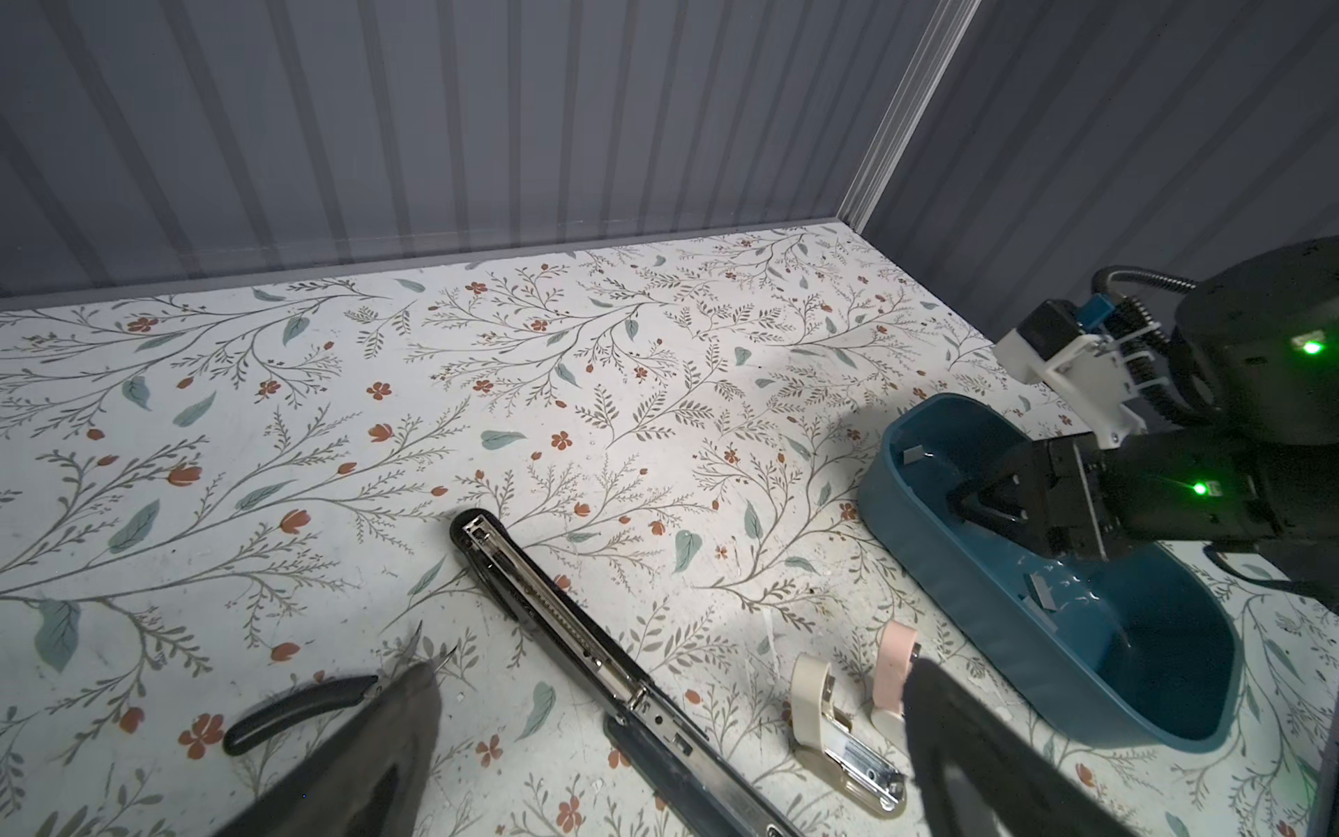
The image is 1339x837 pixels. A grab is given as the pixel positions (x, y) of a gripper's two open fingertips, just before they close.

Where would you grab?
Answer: [[306, 672], [311, 748]]

